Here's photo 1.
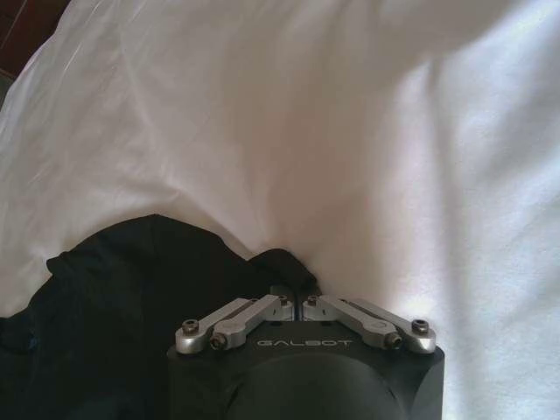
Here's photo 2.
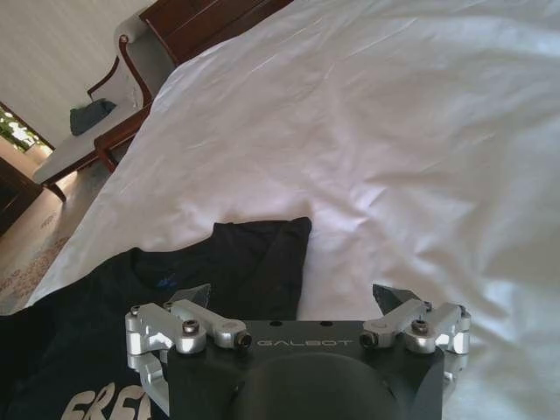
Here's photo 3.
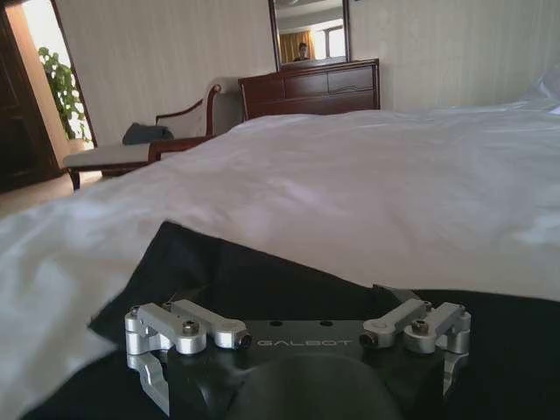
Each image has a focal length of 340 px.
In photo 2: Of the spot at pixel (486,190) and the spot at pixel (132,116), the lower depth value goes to the spot at pixel (486,190).
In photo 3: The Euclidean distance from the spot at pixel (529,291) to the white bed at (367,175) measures 10.3 in.
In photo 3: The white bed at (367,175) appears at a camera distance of 18.2 in.
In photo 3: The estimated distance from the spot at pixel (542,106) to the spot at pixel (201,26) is 123.7 in.
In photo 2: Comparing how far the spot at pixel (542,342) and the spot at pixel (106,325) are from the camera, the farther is the spot at pixel (106,325).
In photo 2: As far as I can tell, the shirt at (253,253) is 16.2 in from the camera.
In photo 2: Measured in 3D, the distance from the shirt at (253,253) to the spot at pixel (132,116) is 55.5 in.
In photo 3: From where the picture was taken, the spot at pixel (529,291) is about 8.8 in away.
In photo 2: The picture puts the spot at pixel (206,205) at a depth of 20.8 in.
